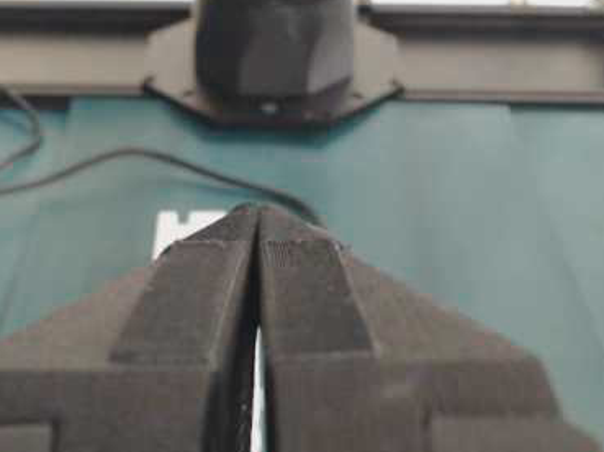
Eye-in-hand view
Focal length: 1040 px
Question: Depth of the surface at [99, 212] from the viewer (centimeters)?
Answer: approx. 68.1 cm

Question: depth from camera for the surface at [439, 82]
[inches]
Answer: approx. 33.5 in

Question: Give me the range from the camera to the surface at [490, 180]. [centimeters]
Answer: approx. 72.7 cm

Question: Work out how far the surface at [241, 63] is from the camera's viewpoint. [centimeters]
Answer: approx. 78.0 cm

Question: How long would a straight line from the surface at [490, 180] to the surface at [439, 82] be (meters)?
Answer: approx. 0.152 m

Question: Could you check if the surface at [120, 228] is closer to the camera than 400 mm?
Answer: no

